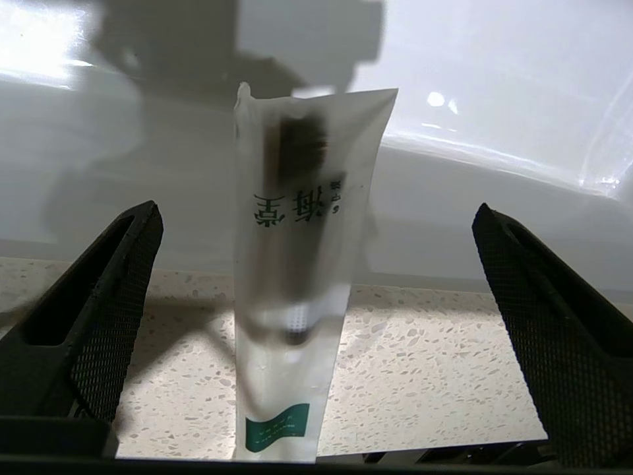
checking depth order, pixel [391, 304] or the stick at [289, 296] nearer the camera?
the stick at [289, 296]
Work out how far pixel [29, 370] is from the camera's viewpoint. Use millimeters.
64 millimeters
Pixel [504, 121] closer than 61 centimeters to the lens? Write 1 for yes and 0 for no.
1
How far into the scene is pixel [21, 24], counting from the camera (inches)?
6.9 inches
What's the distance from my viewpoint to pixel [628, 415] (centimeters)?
7.0 centimeters
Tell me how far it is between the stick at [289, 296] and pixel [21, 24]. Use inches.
6.7 inches
